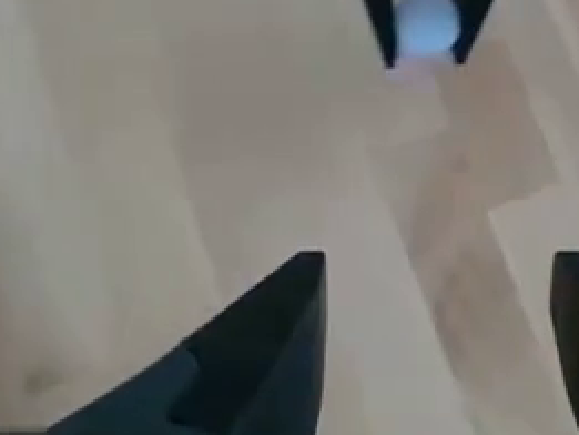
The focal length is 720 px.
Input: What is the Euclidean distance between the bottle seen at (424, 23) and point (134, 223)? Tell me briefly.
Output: The distance is about 6.7 inches.
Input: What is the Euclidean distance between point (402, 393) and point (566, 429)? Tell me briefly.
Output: The distance is about 3.5 inches.
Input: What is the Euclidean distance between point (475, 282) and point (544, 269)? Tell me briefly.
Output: The distance is about 1.5 inches.
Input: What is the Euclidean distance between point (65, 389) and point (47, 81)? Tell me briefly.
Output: The distance is about 5.8 inches.
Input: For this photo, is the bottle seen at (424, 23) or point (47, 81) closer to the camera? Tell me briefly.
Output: The bottle seen at (424, 23) is closer.
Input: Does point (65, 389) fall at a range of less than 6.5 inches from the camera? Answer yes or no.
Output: No
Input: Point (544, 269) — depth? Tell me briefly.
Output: That's 14.6 inches.
